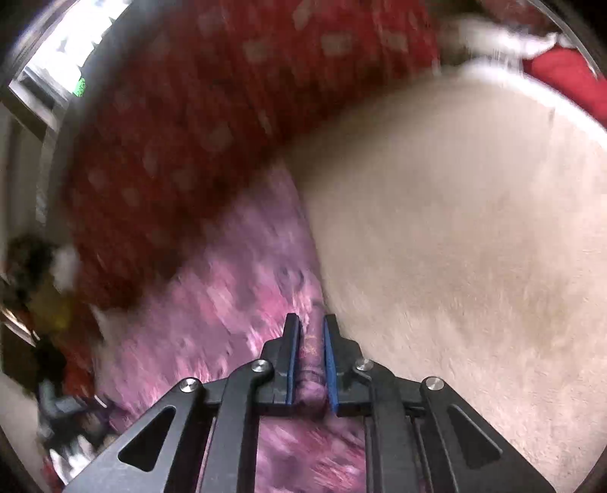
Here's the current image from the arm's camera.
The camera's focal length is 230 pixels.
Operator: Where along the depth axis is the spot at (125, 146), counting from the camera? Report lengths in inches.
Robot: 8.7 in
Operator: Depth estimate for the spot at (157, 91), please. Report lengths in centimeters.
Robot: 18.5 cm
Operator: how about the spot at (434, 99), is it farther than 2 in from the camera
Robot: yes
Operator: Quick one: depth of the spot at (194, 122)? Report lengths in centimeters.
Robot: 23.1 cm
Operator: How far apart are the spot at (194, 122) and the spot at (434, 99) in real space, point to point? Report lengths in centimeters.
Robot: 26.7 cm
